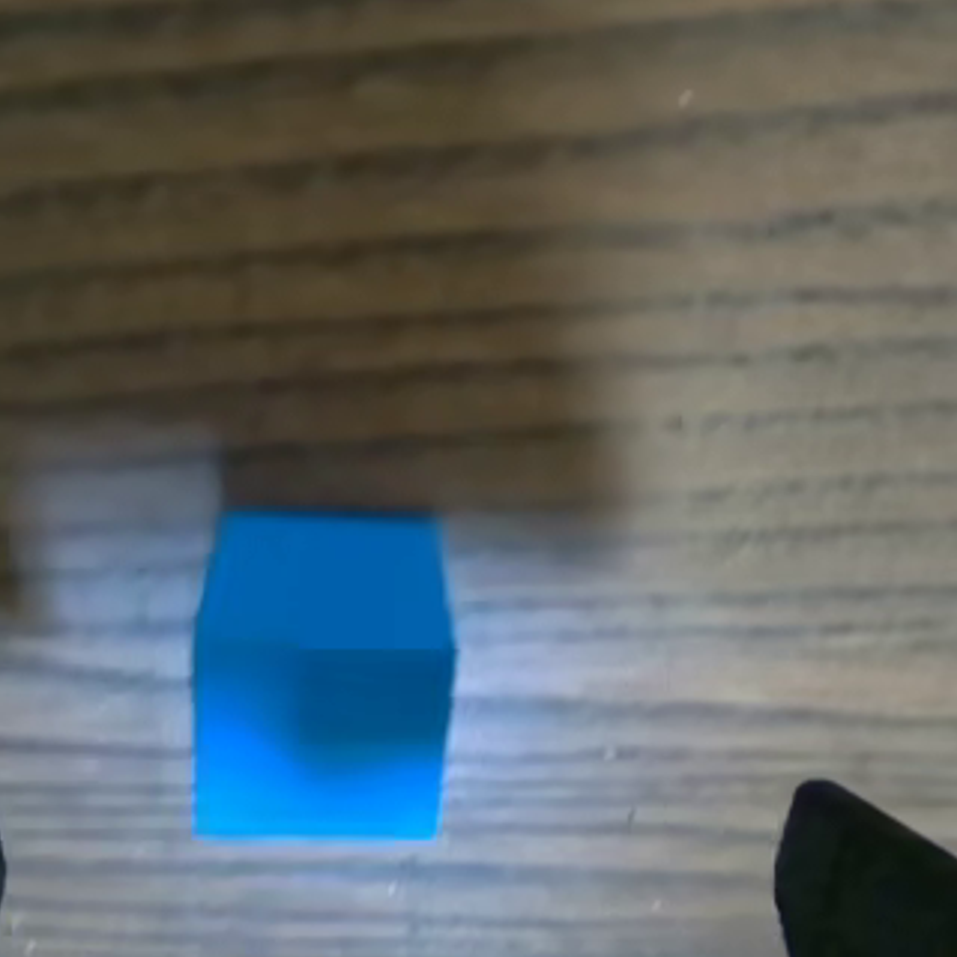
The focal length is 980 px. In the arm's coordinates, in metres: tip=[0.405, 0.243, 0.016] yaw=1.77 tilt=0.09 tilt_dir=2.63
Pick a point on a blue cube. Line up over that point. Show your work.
Blue cube: pixel (324, 674)
Going straight down, the gripper lands at: (391, 797)
Gap right in the picture: about -0.006 m
Gap up in the picture: about 0.016 m
Picture right, in the arm's axes = (cos(yaw), sin(yaw)) = (cos(1.77), sin(1.77)) = (-0.198, 0.980)
Picture up, in the arm's axes = (-sin(yaw), cos(yaw)) = (-0.980, -0.198)
Move = gap right * picture right + gap up * picture up = -0.006 * (-0.198, 0.980) + 0.016 * (-0.980, -0.198) = (-0.014, -0.009) m
Goal = tip + move = (0.405, 0.243) + (-0.014, -0.009) = (0.391, 0.234) m
Distance to move = sqrt((-0.014)^2 + (-0.009)^2) = 0.017 m
Lined up before moving (within 0.02 m)? 0.017 < 0.02, so yes
